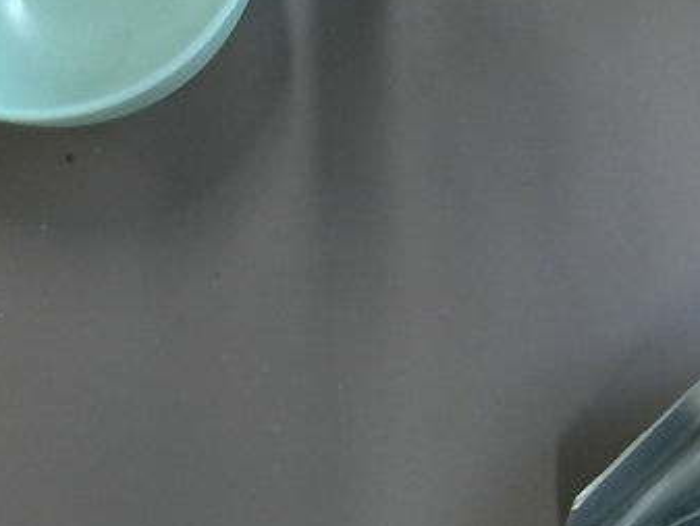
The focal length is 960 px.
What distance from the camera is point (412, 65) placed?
1.092 ft

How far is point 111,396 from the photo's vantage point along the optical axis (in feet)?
1.063

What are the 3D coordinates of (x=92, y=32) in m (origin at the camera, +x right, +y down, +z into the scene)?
(-0.087, -0.078, 0.335)

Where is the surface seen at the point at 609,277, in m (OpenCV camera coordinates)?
(0.086, 0.005, 0.319)

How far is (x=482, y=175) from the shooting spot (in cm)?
32.6

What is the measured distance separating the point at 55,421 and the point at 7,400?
0.018 meters

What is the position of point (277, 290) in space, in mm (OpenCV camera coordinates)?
(-25, 9, 326)

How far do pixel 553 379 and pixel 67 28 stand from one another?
0.202 m

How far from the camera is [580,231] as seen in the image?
322 millimetres

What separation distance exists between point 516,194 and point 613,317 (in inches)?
2.05

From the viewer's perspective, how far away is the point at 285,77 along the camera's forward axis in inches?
13.19

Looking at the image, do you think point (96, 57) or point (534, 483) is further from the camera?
point (96, 57)

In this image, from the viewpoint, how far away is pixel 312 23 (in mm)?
337

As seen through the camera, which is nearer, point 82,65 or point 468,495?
point 468,495

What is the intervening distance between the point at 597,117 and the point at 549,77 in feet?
0.068

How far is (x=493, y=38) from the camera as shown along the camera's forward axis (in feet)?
1.090

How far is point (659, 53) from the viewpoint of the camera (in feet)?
1.077

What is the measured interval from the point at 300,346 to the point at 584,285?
0.318 ft

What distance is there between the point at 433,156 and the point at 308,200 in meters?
0.045

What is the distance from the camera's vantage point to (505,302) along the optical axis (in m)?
0.320
